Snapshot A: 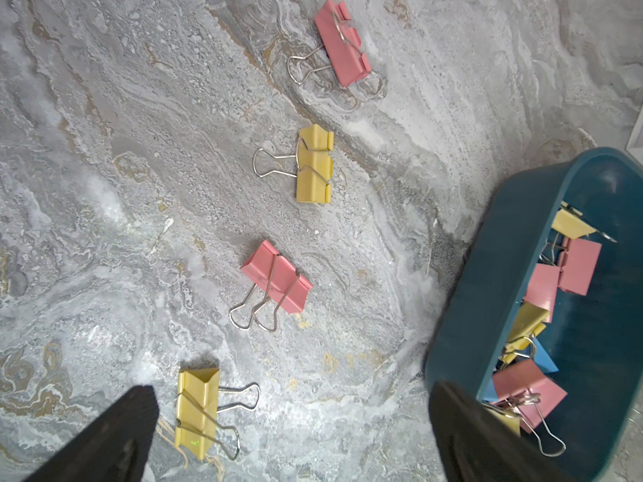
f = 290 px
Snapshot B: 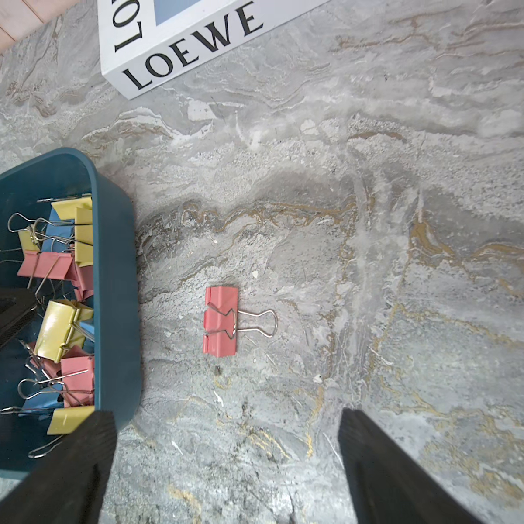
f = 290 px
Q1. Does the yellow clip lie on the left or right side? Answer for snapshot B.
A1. left

